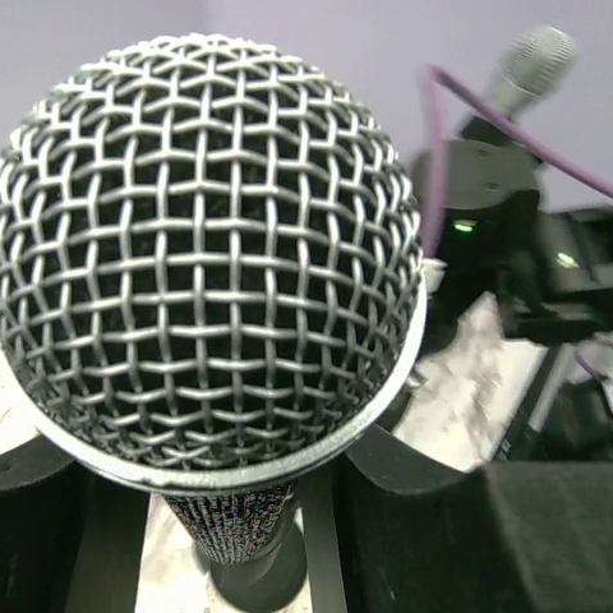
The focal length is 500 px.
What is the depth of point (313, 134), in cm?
6.1
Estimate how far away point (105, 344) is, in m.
0.060
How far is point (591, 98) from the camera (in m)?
0.602
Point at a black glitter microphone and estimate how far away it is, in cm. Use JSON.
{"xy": [199, 254], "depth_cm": 5.7}
